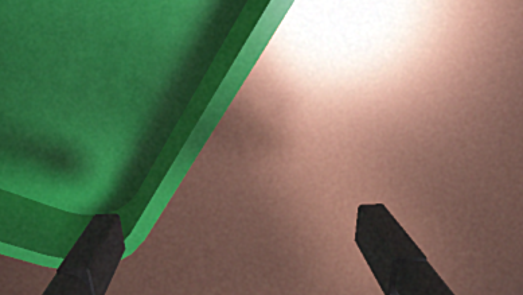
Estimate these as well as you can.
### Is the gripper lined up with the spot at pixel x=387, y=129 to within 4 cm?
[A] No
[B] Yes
[A]

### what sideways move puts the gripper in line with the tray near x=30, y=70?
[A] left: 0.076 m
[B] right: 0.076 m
[A]

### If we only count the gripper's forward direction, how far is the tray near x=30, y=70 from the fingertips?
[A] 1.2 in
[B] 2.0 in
[A]

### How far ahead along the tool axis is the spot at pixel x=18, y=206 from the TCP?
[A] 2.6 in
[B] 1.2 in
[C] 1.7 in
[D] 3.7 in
[B]

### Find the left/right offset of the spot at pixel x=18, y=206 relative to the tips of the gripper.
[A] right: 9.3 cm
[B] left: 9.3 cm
[B]

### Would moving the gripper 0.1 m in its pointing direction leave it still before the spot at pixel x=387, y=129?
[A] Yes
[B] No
[B]

